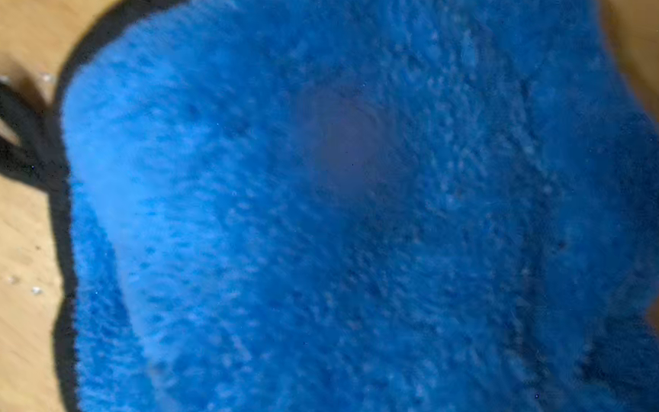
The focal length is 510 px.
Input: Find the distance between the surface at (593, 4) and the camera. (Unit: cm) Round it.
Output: 12 cm
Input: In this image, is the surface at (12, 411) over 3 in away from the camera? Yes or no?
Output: yes
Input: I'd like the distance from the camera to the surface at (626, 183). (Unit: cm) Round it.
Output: 11 cm
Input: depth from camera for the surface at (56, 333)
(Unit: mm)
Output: 131 mm
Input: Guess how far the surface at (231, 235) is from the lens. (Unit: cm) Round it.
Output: 9 cm
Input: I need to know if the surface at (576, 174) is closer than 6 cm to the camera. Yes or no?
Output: no
